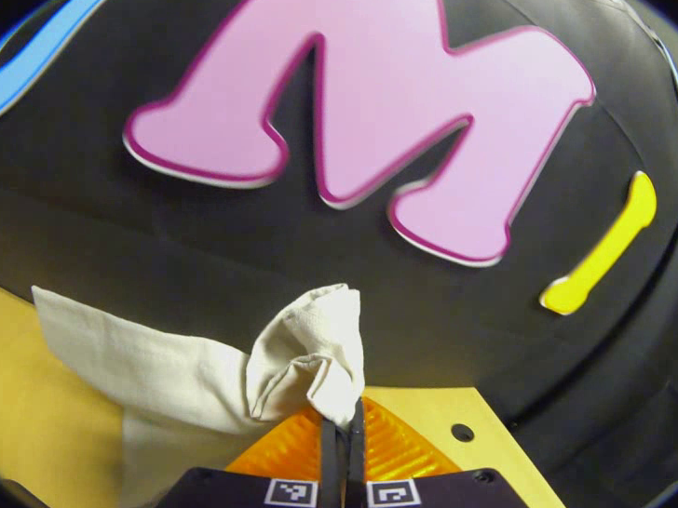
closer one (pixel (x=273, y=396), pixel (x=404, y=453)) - pixel (x=404, y=453)
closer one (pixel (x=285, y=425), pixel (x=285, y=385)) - pixel (x=285, y=425)
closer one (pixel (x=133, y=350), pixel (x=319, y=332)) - pixel (x=319, y=332)
